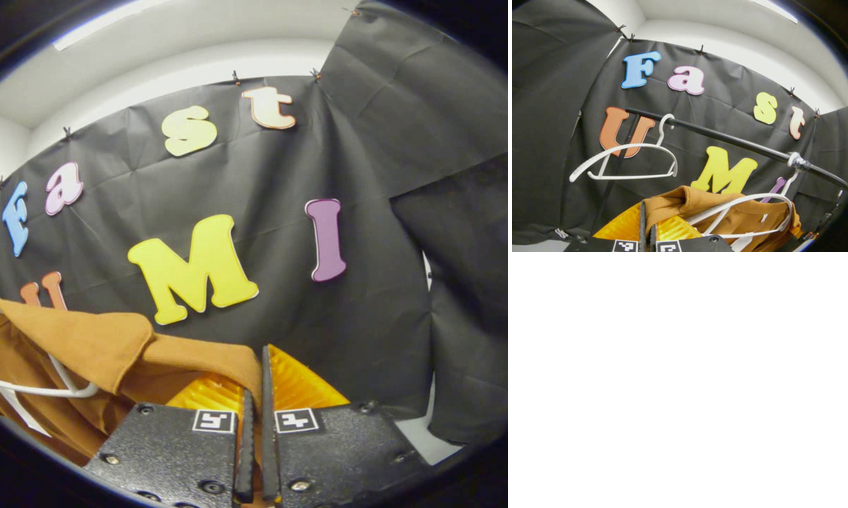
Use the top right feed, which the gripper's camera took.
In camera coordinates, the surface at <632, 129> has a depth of 39.4 cm.
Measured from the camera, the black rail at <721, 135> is 26.5 cm away.
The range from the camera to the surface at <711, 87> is 85.9 cm.
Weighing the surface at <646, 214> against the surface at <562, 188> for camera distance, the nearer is the surface at <646, 214>.
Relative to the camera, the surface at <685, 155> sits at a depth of 73.6 cm.
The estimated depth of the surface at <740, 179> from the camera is 69.5 cm.
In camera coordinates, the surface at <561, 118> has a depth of 59.6 cm.
